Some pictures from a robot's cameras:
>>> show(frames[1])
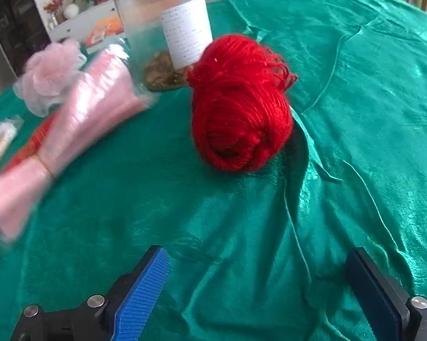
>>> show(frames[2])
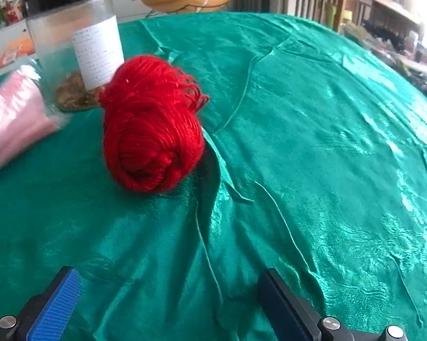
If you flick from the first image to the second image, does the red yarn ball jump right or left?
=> left
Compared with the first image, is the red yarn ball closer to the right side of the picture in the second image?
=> no
